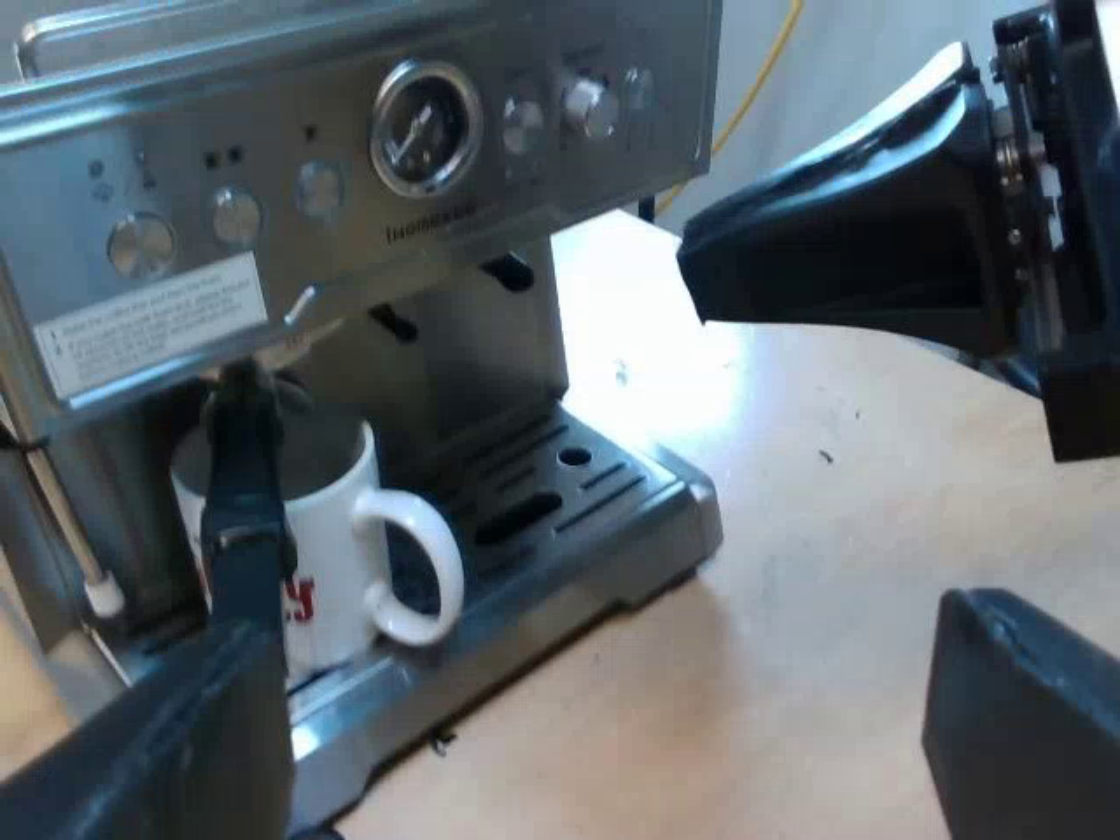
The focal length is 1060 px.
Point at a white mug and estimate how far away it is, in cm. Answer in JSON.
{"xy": [340, 599], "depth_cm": 44.4}
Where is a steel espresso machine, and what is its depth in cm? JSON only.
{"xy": [321, 188], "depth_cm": 34.2}
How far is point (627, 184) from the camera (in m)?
0.442
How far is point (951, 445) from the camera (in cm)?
69.1
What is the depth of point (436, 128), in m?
0.365
